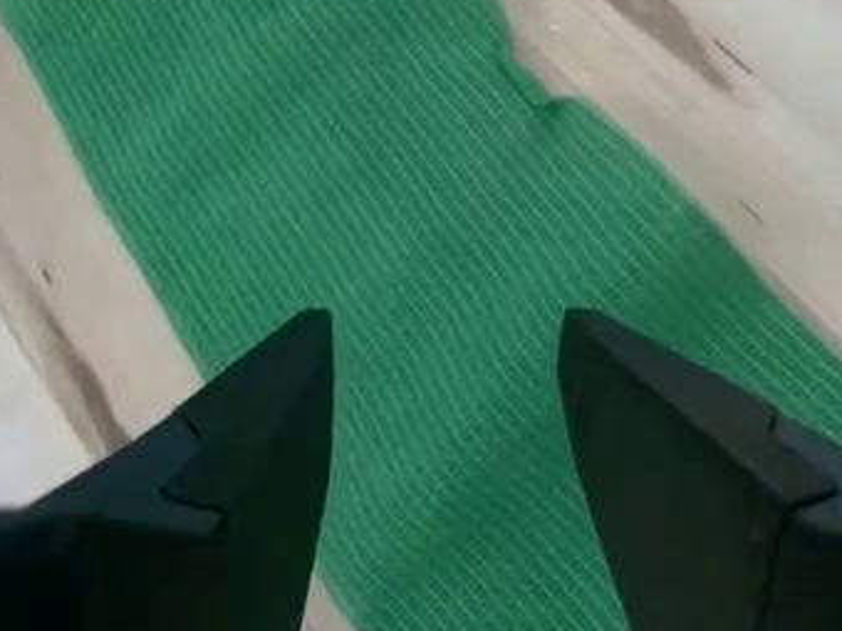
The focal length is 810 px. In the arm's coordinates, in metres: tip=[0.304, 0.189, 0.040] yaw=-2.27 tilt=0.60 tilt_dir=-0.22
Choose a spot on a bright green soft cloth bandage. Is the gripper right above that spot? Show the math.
Bright green soft cloth bandage: pixel (340, 164)
Where the gripper would land: (513, 346)
Error right in the picture: about -0.036 m
Error up in the picture: about 0.039 m
Picture right, in the arm's axes = (cos(yaw), sin(yaw)) = (cos(-2.27), sin(-2.27)) = (-0.644, -0.765)
Picture up, in the arm's axes = (-sin(yaw), cos(yaw)) = (0.765, -0.644)
Move = error right * picture right + error up * picture up = -0.036 * (-0.644, -0.765) + 0.039 * (0.765, -0.644) = (0.053, 0.002) m
Goal = tip + move = (0.304, 0.189) + (0.053, 0.002) = (0.357, 0.191) m
Distance to move = sqrt(0.053^2 + 0.002^2) = 0.053 m
Lined up (within 0.02 m)? 0.053 >= 0.02, so no
